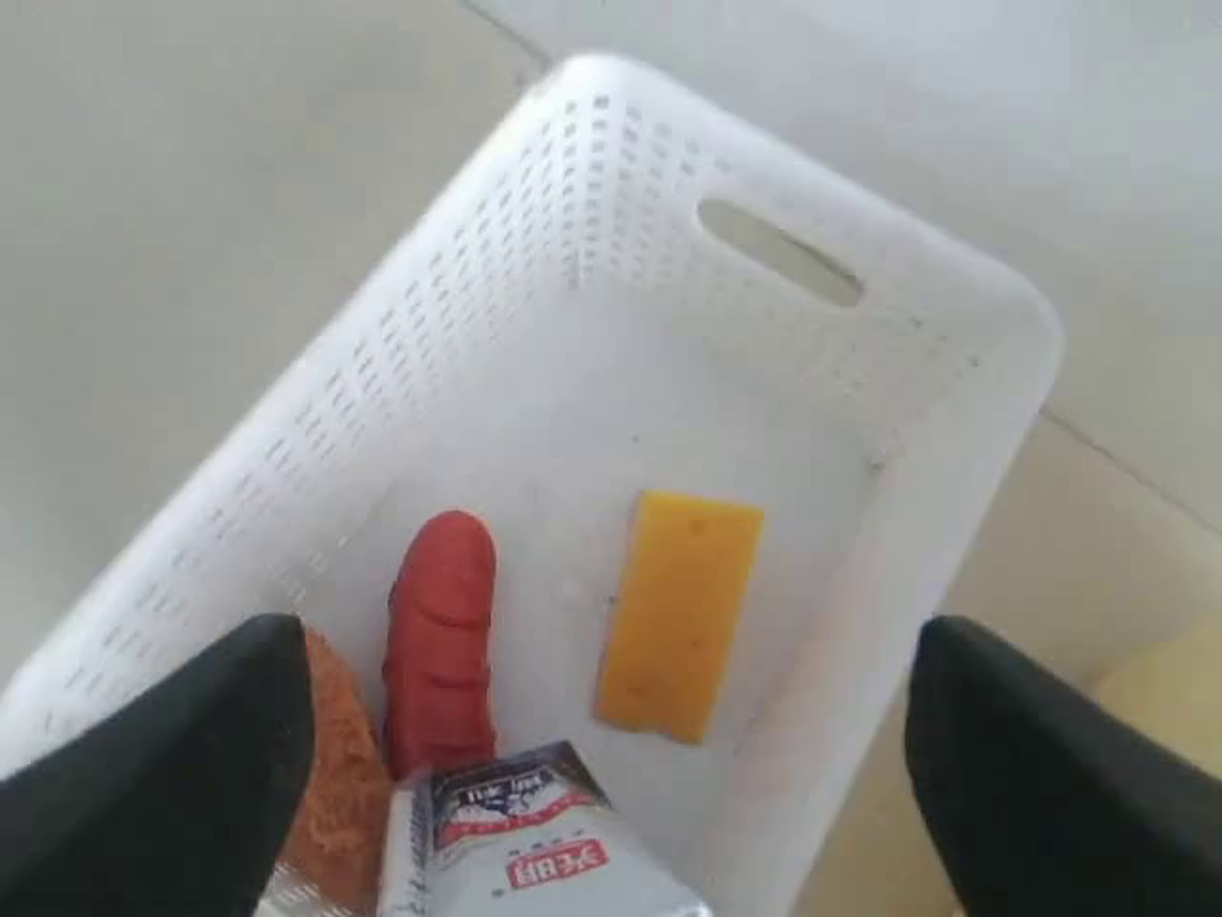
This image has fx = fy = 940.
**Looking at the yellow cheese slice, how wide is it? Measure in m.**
0.031 metres

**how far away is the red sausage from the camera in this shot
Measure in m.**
0.246 metres

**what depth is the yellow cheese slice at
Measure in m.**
0.251 metres

